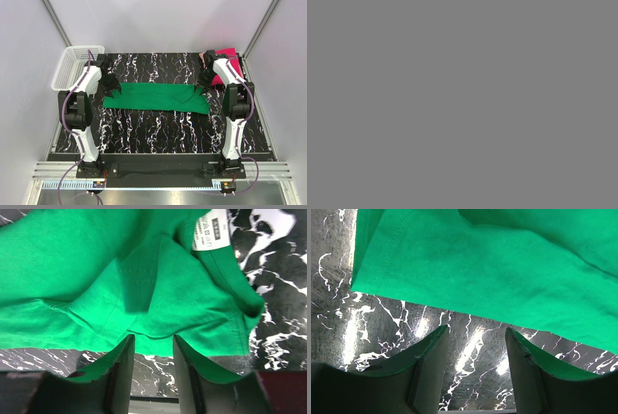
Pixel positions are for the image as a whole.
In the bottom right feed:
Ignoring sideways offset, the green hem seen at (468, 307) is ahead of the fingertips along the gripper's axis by 5.6 centimetres.
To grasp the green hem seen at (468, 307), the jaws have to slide left.
